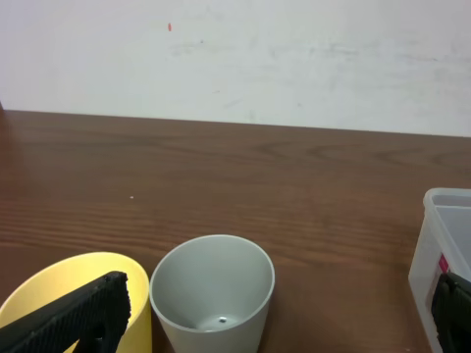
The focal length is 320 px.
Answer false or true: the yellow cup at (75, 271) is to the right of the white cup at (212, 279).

false

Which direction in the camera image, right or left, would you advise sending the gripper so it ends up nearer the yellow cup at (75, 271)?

left

